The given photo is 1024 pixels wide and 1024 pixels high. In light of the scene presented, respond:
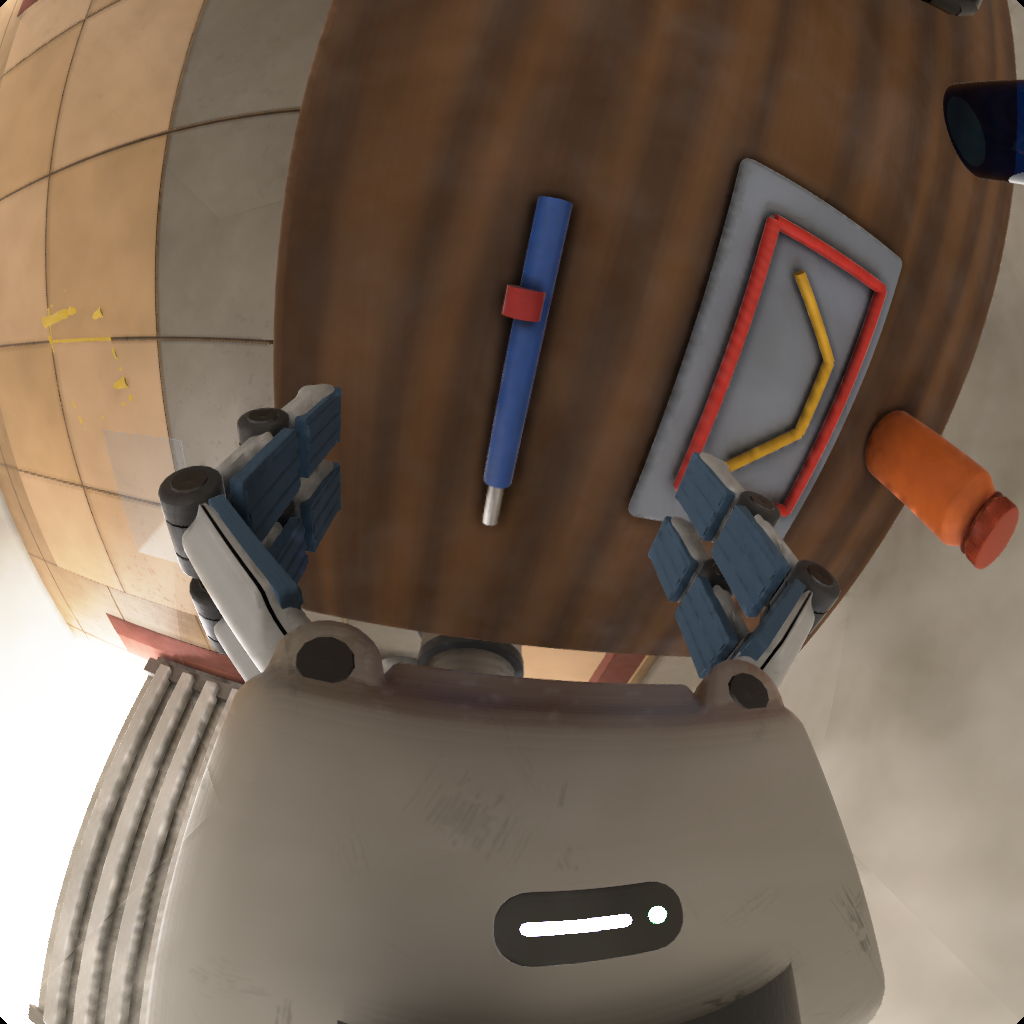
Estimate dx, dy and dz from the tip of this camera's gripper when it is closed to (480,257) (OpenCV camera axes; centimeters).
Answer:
(-1.5, -11.0, 3.5)

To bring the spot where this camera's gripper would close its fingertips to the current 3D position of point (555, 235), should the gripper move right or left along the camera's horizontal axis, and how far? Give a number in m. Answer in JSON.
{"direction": "right", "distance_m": 0.019}

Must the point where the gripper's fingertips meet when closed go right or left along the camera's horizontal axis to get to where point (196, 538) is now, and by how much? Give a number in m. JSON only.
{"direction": "left", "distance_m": 0.060}

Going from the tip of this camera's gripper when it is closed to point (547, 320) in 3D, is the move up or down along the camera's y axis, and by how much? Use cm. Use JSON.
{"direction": "up", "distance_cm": 8.4}

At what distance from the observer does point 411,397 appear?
22.3cm

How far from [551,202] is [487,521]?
0.574 ft

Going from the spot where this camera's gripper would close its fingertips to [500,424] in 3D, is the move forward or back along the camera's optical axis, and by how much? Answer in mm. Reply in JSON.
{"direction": "forward", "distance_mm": 70}

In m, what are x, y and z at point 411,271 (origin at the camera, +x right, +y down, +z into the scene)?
(-0.049, -0.117, 0.186)

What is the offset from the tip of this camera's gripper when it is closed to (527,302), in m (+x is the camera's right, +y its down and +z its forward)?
(0.007, -0.081, 0.028)

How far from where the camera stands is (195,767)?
1358mm

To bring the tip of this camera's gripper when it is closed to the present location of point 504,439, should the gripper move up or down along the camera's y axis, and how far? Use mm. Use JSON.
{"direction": "up", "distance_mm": 26}

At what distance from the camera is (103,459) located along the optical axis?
1.069 meters

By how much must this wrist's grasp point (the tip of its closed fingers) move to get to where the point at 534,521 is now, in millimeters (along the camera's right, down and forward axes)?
(14, 18, 122)

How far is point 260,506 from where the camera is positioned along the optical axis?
0.281ft

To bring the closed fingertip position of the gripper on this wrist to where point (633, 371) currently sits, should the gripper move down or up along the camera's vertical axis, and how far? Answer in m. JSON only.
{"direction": "up", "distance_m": 0.063}

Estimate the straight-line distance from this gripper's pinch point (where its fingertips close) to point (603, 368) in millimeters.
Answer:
105

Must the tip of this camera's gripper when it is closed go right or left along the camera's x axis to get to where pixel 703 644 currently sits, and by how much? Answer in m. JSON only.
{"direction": "right", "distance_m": 0.058}

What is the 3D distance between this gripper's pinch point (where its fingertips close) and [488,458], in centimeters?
8.8

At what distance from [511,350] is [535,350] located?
0.038 ft
